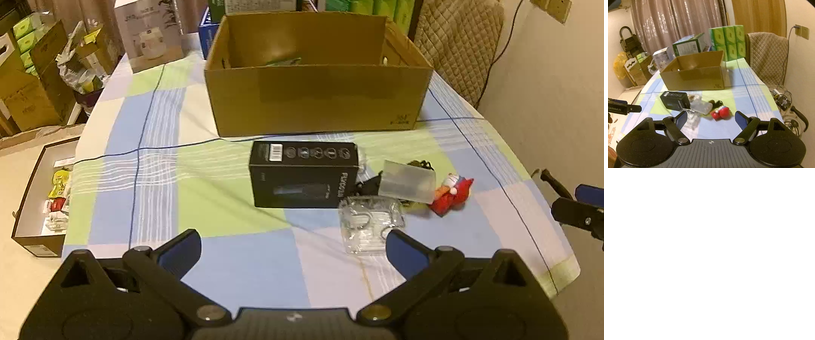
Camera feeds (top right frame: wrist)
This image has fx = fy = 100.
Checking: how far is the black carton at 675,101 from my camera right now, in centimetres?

about 38 cm

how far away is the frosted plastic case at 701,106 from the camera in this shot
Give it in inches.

about 14 in

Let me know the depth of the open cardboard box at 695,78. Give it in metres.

about 0.45 m

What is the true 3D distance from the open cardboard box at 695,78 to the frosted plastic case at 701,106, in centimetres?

about 15 cm

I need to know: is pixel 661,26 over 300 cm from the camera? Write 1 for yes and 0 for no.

0

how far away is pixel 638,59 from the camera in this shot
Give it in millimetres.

about 1300 mm

